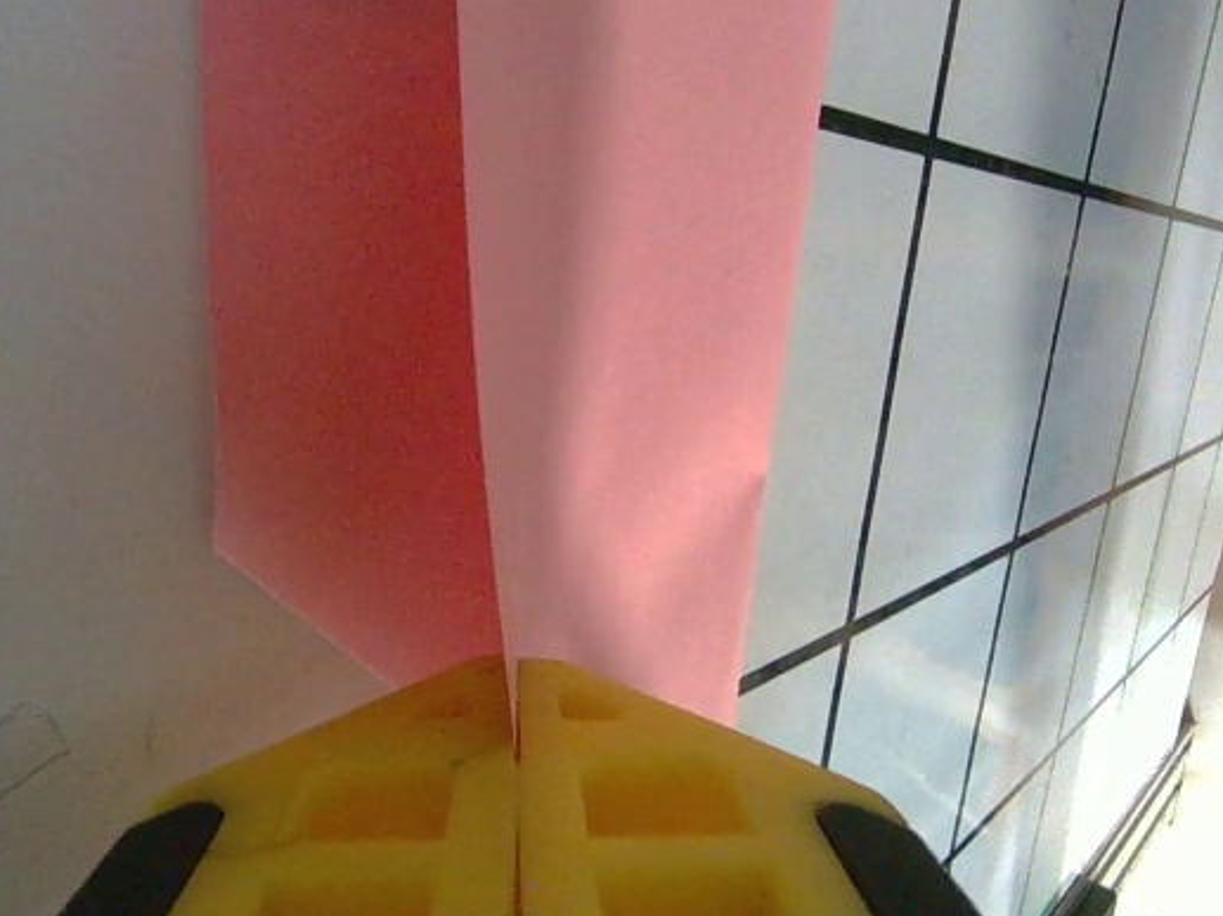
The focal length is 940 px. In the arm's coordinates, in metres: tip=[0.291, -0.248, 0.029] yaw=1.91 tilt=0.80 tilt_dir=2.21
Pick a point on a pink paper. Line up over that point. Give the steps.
Pink paper: pixel (351, 493)
Where the gripper would land: (412, 644)
Offset right in the picture ≈ -0.007 m
Offset up in the picture ≈ 0.019 m
Picture right, in the arm's axes = (cos(yaw), sin(yaw)) = (cos(1.91), sin(1.91)) = (-0.333, 0.943)
Picture up, in the arm's axes = (-sin(yaw), cos(yaw)) = (-0.943, -0.333)
Move = offset right × picture right + offset up × picture up = -0.007 × (-0.333, 0.943) + 0.019 × (-0.943, -0.333) = (-0.016, -0.013) m
Goal = tip + move = (0.291, -0.248) + (-0.016, -0.013) = (0.275, -0.261) m
Length of the move = √((-0.016)² + (-0.013)²) = 0.021 m
Lined up already (within 0.02 m)? 0.021 ≥ 0.02, so no
